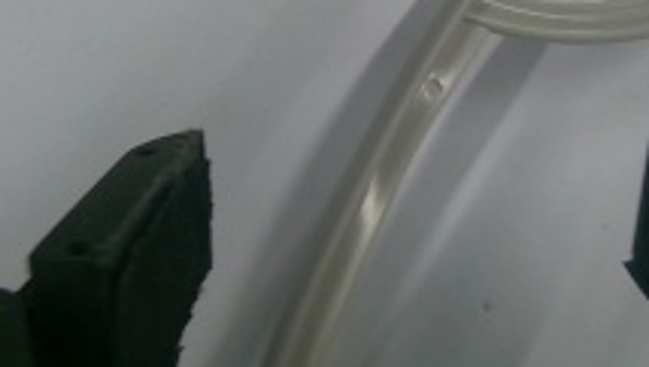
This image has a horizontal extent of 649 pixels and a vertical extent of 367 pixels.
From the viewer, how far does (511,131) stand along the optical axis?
0.143 meters

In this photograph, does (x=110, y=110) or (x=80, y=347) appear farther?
(x=110, y=110)

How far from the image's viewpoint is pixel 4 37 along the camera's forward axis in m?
0.160

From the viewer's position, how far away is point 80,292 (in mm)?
68

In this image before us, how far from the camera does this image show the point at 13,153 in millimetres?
149

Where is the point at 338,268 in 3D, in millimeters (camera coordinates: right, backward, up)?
(3, -135, -17)

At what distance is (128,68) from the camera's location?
6.09 inches

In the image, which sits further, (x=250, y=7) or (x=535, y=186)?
(x=250, y=7)

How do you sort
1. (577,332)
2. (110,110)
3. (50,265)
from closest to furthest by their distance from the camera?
(50,265), (577,332), (110,110)

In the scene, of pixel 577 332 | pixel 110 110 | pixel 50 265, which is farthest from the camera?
pixel 110 110

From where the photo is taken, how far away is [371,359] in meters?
0.129

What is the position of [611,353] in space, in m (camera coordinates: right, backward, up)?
(0.055, -0.126, -0.033)

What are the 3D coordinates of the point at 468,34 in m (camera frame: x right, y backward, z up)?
(0.034, -0.152, 0.035)

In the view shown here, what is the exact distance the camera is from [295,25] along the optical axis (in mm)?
156

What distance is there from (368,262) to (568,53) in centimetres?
6.8

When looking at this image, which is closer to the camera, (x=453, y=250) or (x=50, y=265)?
(x=50, y=265)

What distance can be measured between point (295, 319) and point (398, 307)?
0.020 m

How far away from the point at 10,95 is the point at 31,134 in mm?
12

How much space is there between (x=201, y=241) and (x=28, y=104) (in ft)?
0.257

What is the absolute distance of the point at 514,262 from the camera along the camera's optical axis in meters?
0.133

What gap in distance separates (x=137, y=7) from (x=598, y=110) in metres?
0.111

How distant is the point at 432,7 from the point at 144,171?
9.3cm

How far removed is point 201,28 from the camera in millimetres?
157
